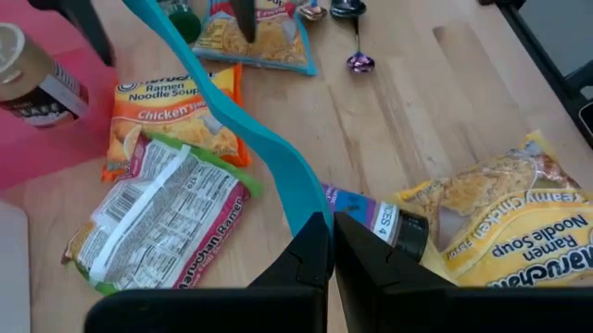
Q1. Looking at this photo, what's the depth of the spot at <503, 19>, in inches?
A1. I'd say 14.1 inches.

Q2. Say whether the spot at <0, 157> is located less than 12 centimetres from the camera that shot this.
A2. no

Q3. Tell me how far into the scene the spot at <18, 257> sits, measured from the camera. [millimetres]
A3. Estimated at 260 millimetres.

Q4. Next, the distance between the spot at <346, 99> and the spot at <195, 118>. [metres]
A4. Looks like 0.158 metres.

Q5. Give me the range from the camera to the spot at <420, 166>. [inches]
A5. I'd say 11.4 inches.

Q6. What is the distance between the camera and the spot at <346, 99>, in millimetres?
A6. I'd say 324 millimetres.

